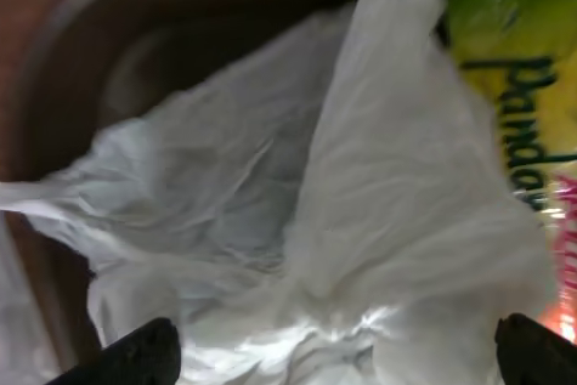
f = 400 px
(1) The yellow-green-orange snack wrapper seen at (563,137) lands on which side, left or right, if the image is flipped side-to-side?
Solution: left
(2) With the camera turned upside down around its lens axis, which side of the crumpled white tissue seen at (309,245) would the yellow-green-orange snack wrapper seen at (563,137) be on, left or right?
Solution: left
